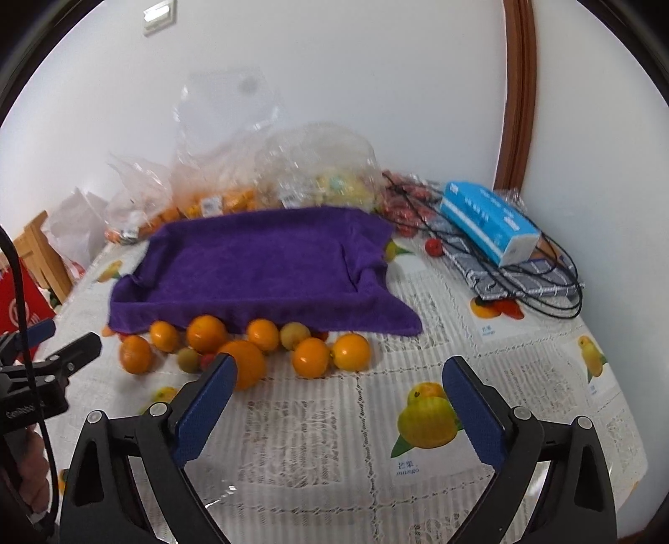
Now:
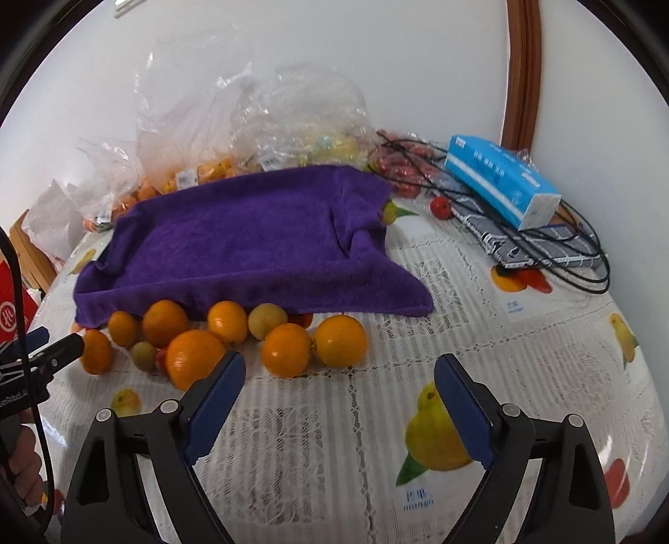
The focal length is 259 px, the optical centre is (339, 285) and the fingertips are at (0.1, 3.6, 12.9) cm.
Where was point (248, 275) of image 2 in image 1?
[280, 300]
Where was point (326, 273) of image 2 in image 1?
[341, 301]
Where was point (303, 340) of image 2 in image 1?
[323, 350]
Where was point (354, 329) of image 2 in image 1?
[361, 344]
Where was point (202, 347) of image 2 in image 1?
[246, 354]
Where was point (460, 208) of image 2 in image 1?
[450, 247]
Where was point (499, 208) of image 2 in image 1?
[484, 247]
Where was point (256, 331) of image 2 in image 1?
[286, 343]
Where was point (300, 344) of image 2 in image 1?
[321, 353]
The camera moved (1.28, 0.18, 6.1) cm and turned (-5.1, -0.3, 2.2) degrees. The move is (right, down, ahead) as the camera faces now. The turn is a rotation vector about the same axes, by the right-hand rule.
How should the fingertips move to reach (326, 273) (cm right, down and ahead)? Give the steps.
In image 1: (341, 301)
Lens distortion: small
With the camera's turn undone = (341, 301) rotated by (5.1, 0.3, -2.2) degrees = (343, 278)
Parallax in x = 343 − 326 = 17 px
Pixels from centre = 343 − 339 = 4 px
Depth = (focal length × move right − pixels from centre × move ahead) ÷ parallax = (259 × 1.28 − 4 × 6.1) ÷ 17 = (331.52 − 24.4) ÷ 17 = 307.12 ÷ 17 = 18.1 cm
Right of the camera = (x − centre x) × depth ÷ focal length = (326 − 339) × 18.1 ÷ 259 = -0.9 cm
Down from the camera = (y − centre y) × depth ÷ focal length = (273 − 285) × 18.1 ÷ 259 = -0.8 cm
From the fingertips = (right, down, depth) − fingertips = (-0.9, -0.8, 18.1) − (0.1, 3.6, 12.9) = (-1.0, -4.4, 5.2) cm
Between the fingers? no
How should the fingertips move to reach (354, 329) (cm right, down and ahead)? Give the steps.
In image 1: (361, 344)
Lens distortion: too large to triangulate
Depth ≈ 15.8 cm
Right of the camera = (x − centre x) × depth ÷ focal length = (354 − 339) × 15.8 ÷ 259 = 0.9 cm
Down from the camera = (y − centre y) × depth ÷ focal length = (329 − 285) × 15.8 ÷ 259 = 2.7 cm
From the fingertips = (right, down, depth) − fingertips = (0.9, 2.7, 15.8) − (0.1, 3.6, 12.9) = (0.8, -0.9, 2.9) cm
Between the fingers? no
